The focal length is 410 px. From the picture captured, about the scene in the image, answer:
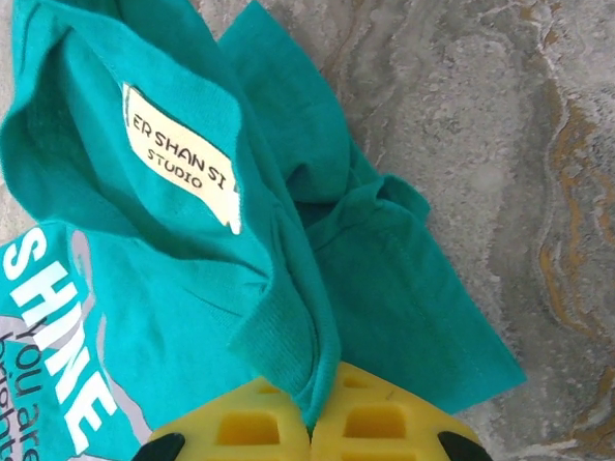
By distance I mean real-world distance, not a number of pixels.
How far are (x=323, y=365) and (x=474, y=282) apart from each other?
0.107 m

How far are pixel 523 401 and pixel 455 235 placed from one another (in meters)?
0.064

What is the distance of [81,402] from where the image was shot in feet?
0.648

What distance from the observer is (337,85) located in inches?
7.79

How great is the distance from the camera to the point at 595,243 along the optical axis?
5.55 inches

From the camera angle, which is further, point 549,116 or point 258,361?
point 549,116

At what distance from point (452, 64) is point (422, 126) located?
3.0 centimetres

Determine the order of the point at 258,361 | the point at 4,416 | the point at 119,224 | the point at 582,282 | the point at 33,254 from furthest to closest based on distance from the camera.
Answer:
the point at 33,254 > the point at 4,416 > the point at 582,282 > the point at 119,224 > the point at 258,361

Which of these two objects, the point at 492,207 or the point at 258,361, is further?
the point at 492,207

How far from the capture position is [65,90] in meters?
0.126

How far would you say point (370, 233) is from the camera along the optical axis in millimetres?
161

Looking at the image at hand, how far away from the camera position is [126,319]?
0.172m

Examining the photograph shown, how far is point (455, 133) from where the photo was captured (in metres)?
0.169

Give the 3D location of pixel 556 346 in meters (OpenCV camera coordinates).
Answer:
(0.087, 0.041, 0.140)

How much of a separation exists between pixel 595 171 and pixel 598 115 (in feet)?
0.070

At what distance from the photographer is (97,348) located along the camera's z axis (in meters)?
0.195

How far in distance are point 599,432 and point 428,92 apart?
0.465ft

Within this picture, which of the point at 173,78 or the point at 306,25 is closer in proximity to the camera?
the point at 173,78

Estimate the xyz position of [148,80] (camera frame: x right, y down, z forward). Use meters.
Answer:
(-0.035, -0.033, 0.090)

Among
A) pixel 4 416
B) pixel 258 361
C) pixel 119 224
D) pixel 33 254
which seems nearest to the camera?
pixel 258 361

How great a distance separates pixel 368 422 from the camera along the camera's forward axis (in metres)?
0.072

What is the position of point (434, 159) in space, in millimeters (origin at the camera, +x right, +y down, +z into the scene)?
(54, -30, 171)

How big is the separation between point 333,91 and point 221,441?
170 millimetres
